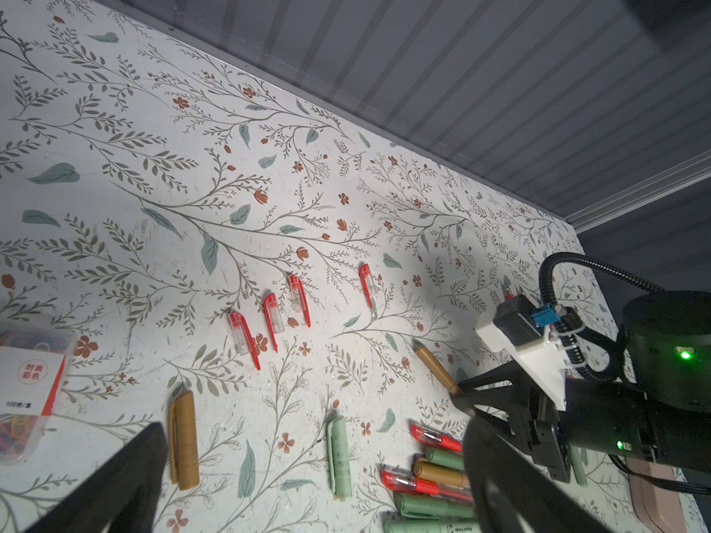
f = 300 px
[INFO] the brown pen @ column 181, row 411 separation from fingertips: 16 cm
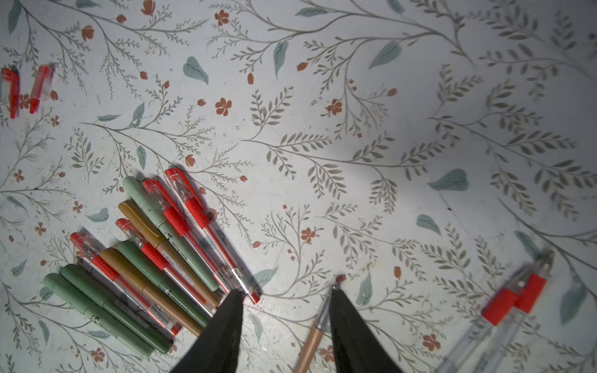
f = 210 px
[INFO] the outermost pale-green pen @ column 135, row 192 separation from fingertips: 19 cm
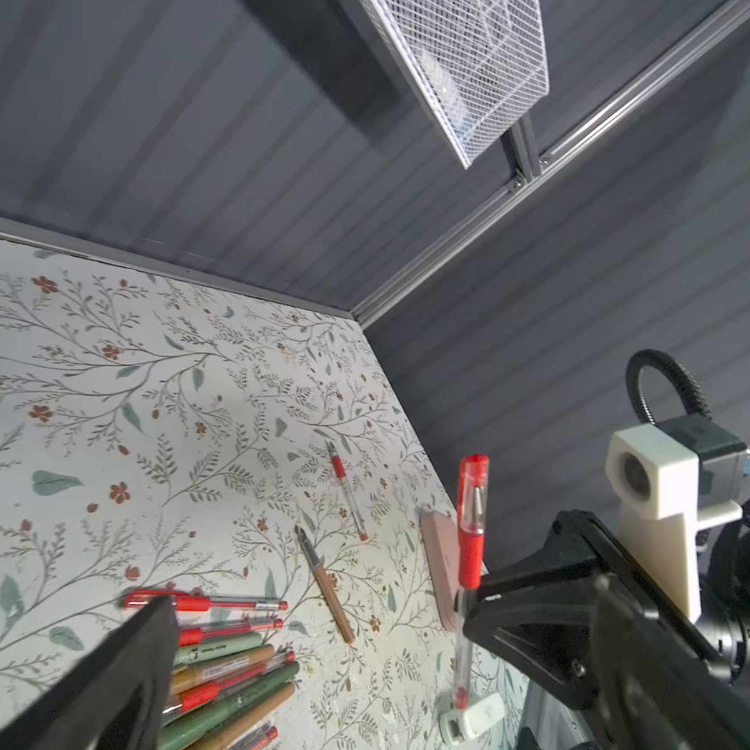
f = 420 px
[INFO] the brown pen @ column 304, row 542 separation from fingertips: 40 cm
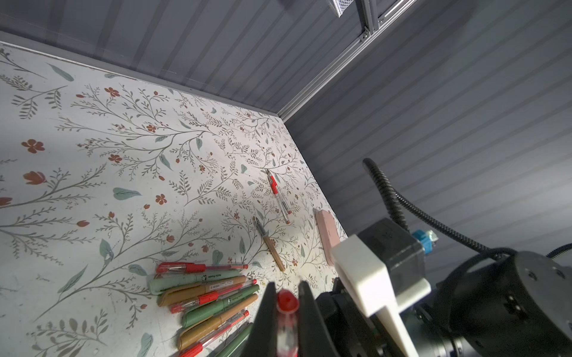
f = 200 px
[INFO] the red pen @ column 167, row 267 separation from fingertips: 24 cm
